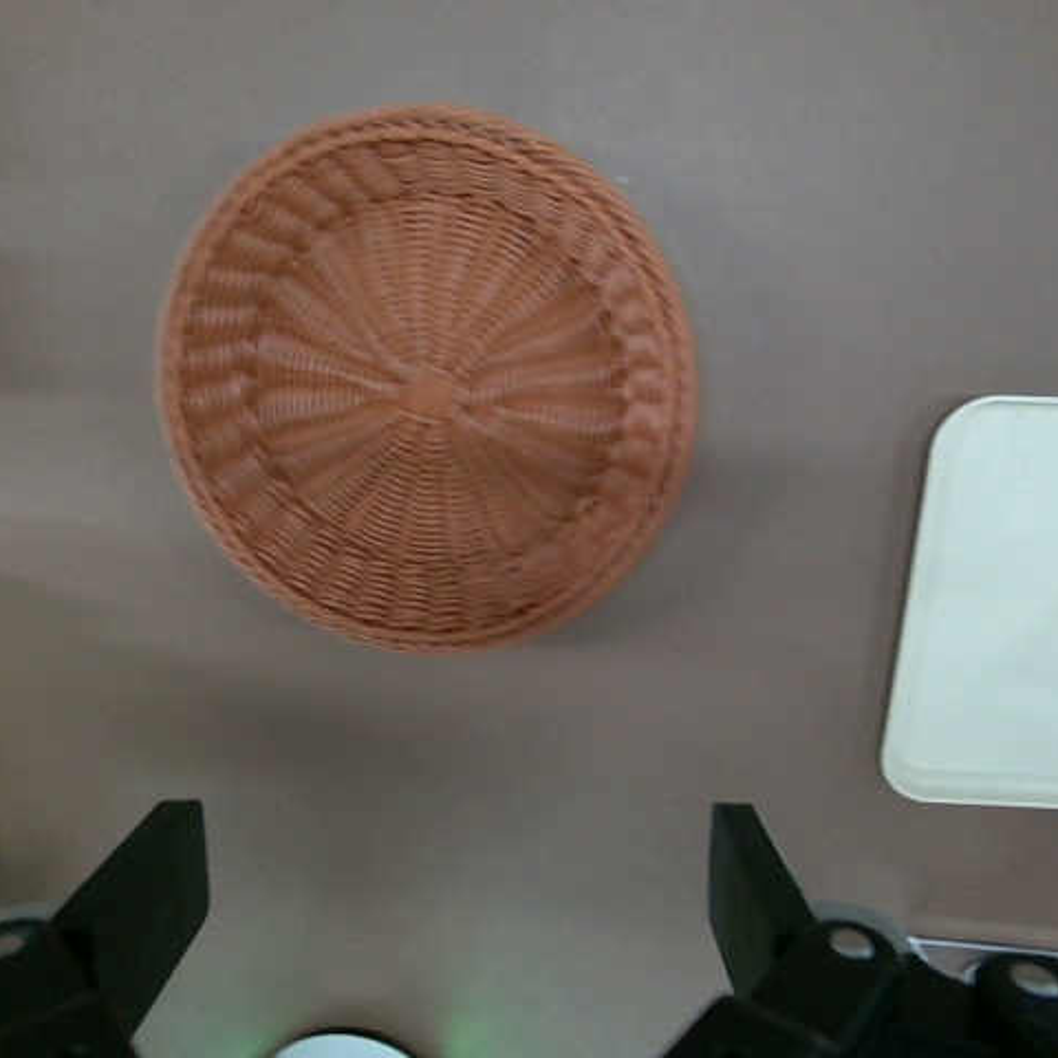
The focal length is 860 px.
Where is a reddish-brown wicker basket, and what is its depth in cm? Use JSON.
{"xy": [426, 347], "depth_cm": 49.0}
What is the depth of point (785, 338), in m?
0.49
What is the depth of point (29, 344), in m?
0.52
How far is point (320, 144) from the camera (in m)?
0.43
